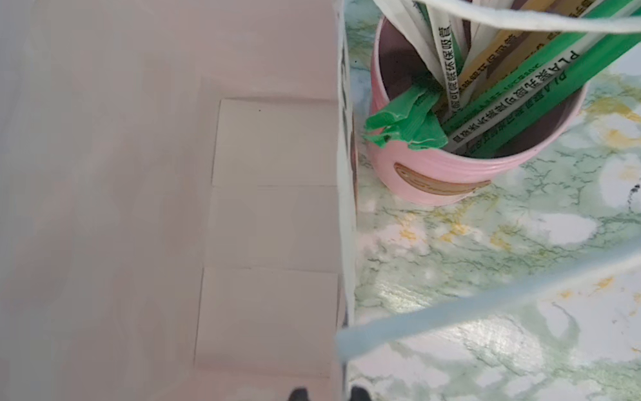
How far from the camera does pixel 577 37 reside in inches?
7.28

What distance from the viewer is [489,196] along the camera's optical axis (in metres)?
0.35

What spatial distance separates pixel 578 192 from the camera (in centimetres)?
34.1

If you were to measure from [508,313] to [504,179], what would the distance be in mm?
97

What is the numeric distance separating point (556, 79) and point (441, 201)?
0.416ft

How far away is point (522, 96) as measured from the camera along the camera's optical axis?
22.6 cm

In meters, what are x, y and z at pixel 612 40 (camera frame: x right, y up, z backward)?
(0.125, 0.064, -0.179)

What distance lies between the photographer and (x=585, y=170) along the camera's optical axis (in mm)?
342

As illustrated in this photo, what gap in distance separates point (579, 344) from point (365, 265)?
16.5cm

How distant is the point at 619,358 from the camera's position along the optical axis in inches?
12.82

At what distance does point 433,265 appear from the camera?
0.34 m

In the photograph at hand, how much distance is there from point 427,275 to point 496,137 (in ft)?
0.43

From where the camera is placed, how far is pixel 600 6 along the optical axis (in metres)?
0.17

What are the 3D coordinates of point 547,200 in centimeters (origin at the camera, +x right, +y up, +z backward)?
(18.0, 0.1, -34.2)

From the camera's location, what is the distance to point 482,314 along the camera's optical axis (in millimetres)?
336

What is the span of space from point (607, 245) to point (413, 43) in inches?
9.05

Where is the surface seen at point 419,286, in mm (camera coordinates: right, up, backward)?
(78, -61, -343)

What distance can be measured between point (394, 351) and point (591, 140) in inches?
8.71
